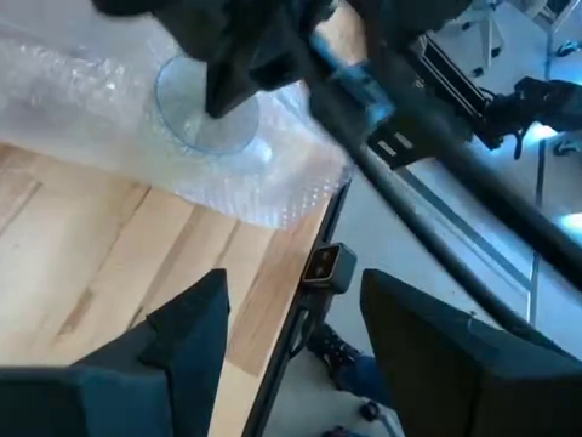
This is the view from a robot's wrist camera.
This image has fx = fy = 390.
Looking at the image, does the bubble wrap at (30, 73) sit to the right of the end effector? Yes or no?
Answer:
no
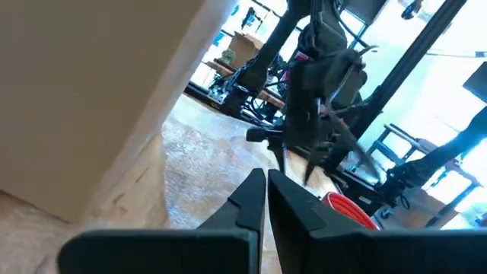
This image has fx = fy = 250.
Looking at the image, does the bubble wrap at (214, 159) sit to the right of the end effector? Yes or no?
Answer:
no
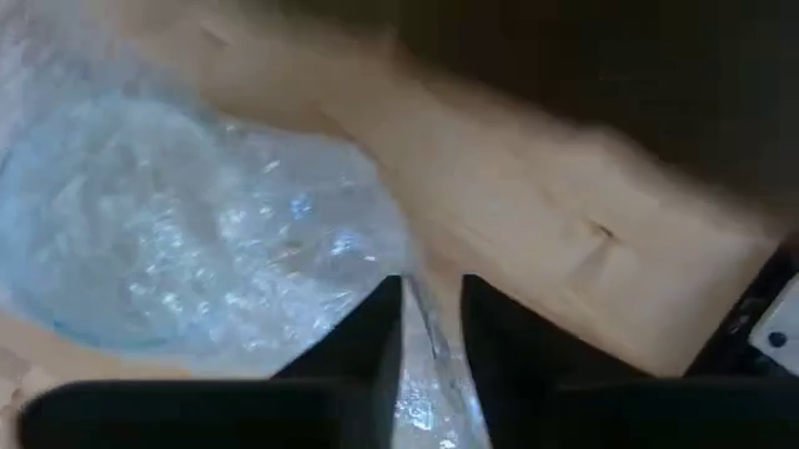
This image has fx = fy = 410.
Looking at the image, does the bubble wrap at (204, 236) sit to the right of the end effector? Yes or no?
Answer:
no
